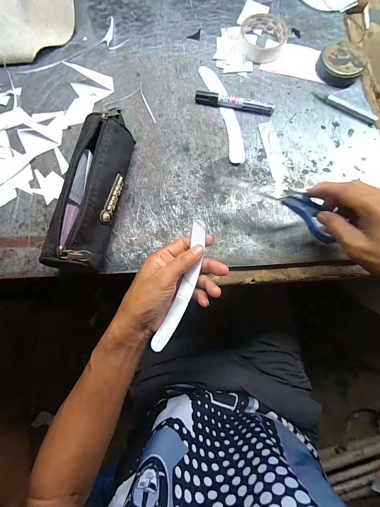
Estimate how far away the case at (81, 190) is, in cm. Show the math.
Edges: (114, 109), (73, 269)
True span across the line of sight: about 22.6 cm
Apparent span = sqrt((114 - 73)^2 + (269 - 109)^2) = 165 px
Focal length: about 240 px
Distance = focal length * true span / apparent span = 240 * 22.6 / 165 = 32.9 cm
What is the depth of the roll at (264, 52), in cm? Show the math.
Edges: (264, 13), (264, 63)
True span across the line of sight: about 9.0 cm
Apparent span = 63 - 13 = 50 px
Distance = focal length * true span / apparent span = 240 * 9.0 / 50 = 43.2 cm
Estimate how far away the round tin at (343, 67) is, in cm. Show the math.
Edges: (315, 64), (366, 64)
True span across the line of sight: about 8.8 cm
Apparent span = 366 - 315 = 51 px
Distance = focal length * true span / apparent span = 240 * 8.8 / 51 = 41.4 cm
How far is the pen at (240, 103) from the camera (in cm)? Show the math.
Edges: (195, 96), (274, 110)
True span across the line of sight: about 13.4 cm
Apparent span = sqrt((274 - 195)^2 + (110 - 96)^2) = 80 px
Distance = focal length * true span / apparent span = 240 * 13.4 / 80 = 40.2 cm
